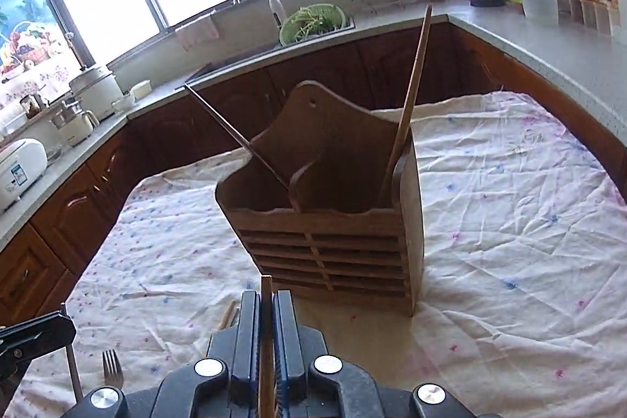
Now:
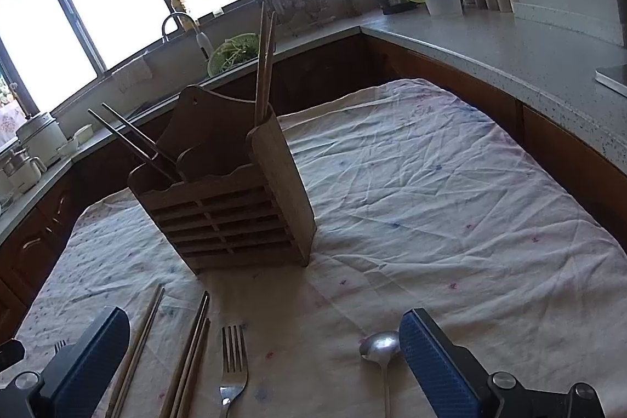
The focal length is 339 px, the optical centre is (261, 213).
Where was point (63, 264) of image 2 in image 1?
[114, 244]
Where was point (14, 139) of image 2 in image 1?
[66, 89]
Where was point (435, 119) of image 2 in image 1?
[548, 152]
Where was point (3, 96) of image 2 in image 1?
[57, 45]
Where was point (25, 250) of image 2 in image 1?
[70, 208]
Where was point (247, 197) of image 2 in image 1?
[373, 243]
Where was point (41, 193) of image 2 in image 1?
[92, 149]
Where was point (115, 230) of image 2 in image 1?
[177, 214]
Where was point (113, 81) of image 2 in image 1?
[176, 38]
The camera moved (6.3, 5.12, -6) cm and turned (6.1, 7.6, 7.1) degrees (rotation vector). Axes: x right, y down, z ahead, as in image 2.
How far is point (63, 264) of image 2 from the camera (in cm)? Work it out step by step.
In image 1: (114, 244)
Lens distortion: too large to triangulate
Depth ~ 58.4 cm
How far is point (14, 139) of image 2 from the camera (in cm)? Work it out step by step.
In image 1: (66, 89)
Lens distortion: too large to triangulate
Depth ~ 181.3 cm
